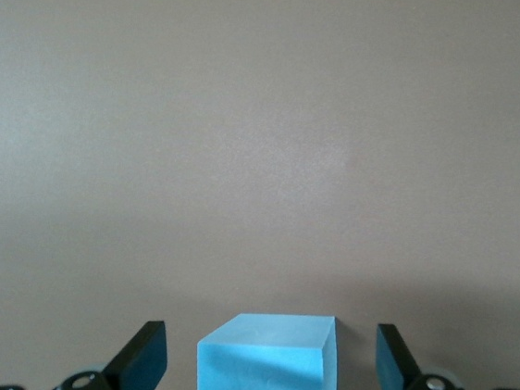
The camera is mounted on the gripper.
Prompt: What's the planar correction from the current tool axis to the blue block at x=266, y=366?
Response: left: 0.2 inches / down: 0.6 inches

